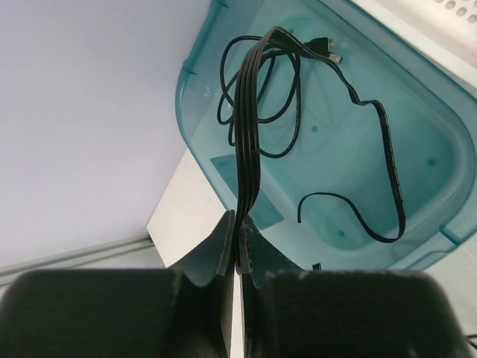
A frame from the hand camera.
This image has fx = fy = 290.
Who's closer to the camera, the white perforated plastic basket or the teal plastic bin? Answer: the white perforated plastic basket
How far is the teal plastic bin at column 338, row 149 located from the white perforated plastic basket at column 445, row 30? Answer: 148 mm
